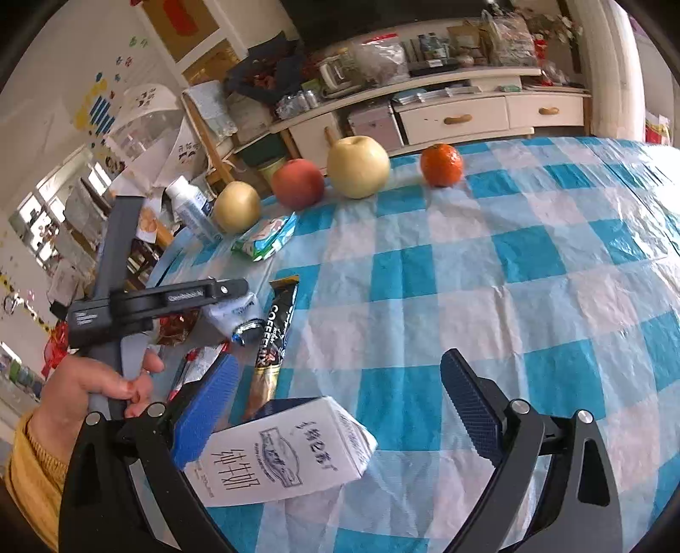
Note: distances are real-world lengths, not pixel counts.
Please compute the straight-line distance between the point at x=293, y=289 and the point at x=394, y=100. Reply in plain English.
Answer:
My estimate is 123.0 cm.
How far into the scene is the point at x=305, y=239, counting from the camera? Reply in plain English.
Answer:
I'd estimate 30.8 cm.
How far does the camera sit from the point at x=293, y=289? Reply in plain English.
Answer:
Estimated at 23.7 cm.
Find the distance between the point at x=394, y=100 and the camera. Reply in plain English.
Answer:
Maybe 103.3 cm.
Guess how far the point at x=148, y=113 is from the lens. Reply in plain English.
Answer:
Somewhere near 79.1 cm.
the point at x=194, y=166 vs the point at x=496, y=241, which is further away
Reply in plain English.
Answer:
The point at x=194, y=166.
i need the depth for the point at x=463, y=377
Reply in plain English.
Answer:
Roughly 8.8 cm from the viewpoint.
